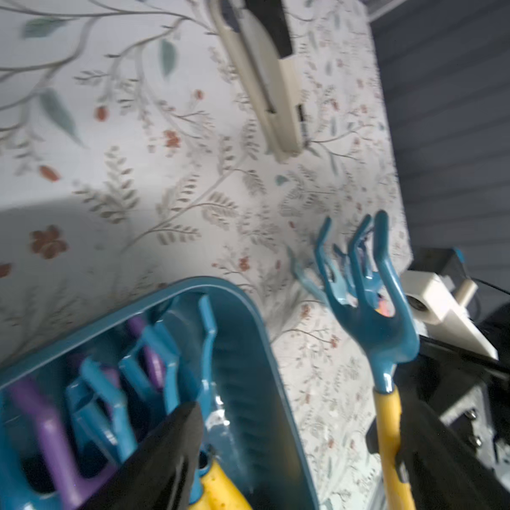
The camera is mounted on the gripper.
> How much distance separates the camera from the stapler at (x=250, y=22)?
About 24.7 centimetres
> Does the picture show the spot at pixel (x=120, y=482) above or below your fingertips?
Below
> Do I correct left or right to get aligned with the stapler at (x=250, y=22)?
Left
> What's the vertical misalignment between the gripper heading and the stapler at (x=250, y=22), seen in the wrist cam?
Up: 14.5 centimetres
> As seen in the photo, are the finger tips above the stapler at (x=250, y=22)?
No
